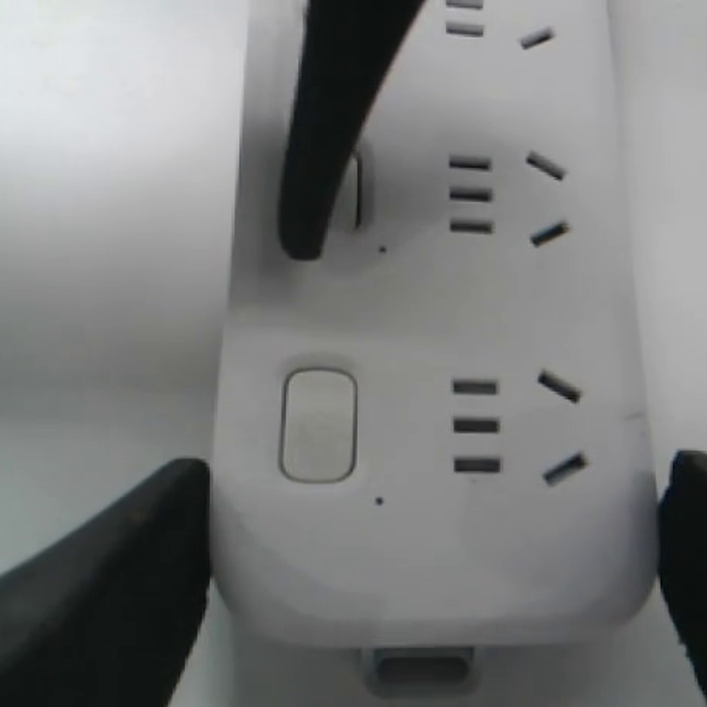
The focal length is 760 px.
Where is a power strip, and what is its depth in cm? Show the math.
Position in the image: (466, 322)
Edge pixels: (227, 323), (636, 323)
Apparent size = 636 − 227 = 409 px
Actual size ≈ 6.9 cm
Depth = focal length × actual size / apparent size = 760 × 6.9 / 409 = 12.8 cm
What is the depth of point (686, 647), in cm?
7.9
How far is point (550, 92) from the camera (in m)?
0.15
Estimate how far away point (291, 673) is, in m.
0.13
